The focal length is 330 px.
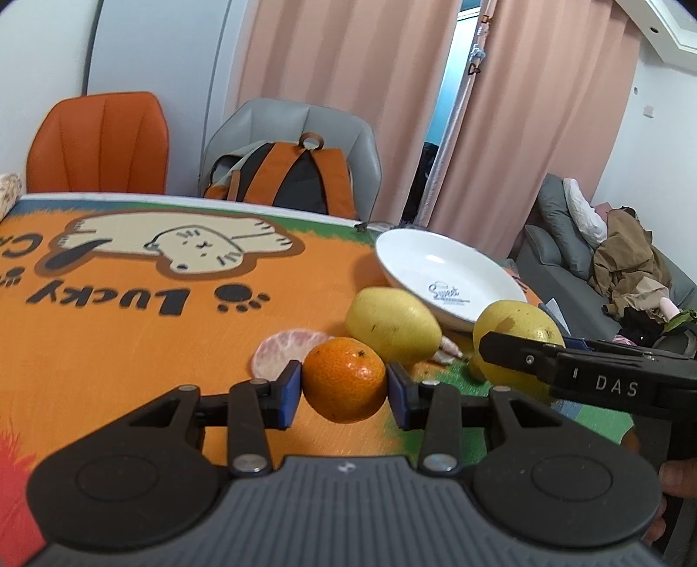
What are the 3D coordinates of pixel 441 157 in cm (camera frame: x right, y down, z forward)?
(50.2, -69.2, 153.9)

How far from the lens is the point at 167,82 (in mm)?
758

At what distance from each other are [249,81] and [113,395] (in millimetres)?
1458

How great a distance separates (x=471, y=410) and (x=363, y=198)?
2.470ft

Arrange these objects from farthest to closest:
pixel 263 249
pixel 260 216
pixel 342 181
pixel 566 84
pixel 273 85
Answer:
pixel 566 84
pixel 273 85
pixel 342 181
pixel 260 216
pixel 263 249

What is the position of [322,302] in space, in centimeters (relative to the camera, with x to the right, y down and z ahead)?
(-2.4, 1.2, 32.7)

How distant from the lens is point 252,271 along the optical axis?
33.9 cm

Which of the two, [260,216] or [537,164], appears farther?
[537,164]

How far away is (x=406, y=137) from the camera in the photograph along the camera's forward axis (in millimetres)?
1470

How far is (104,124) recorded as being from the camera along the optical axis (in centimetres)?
68.8

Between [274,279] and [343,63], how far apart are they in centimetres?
134.7

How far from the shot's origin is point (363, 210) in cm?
80.2

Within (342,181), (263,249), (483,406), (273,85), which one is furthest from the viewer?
(273,85)

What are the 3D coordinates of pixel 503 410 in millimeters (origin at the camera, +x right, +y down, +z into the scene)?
(44, 34, 79)

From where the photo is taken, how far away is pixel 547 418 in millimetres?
72

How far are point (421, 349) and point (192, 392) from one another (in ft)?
0.618

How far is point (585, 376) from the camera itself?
0.105 m

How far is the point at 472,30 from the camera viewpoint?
116.9cm

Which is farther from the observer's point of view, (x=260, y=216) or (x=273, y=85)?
(x=273, y=85)

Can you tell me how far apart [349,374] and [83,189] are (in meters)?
1.046

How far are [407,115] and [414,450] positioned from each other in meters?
1.556

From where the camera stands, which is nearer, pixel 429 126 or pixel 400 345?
pixel 400 345

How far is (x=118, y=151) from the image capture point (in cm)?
73.6
